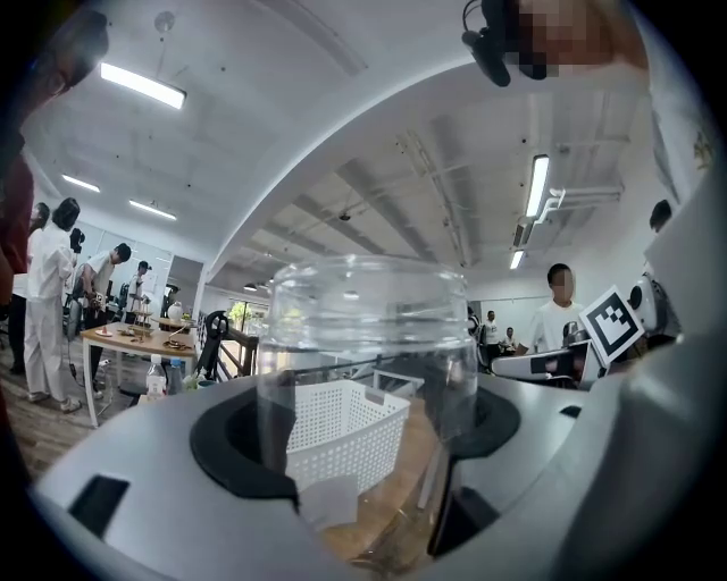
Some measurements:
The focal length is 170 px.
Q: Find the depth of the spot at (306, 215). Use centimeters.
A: 390.3 cm.
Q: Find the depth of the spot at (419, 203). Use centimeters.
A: 323.7 cm.
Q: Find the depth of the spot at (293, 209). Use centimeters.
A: 367.9 cm.
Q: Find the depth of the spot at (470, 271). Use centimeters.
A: 545.4 cm.
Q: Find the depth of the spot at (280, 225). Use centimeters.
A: 432.2 cm.
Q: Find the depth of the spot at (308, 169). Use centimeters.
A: 100.6 cm.
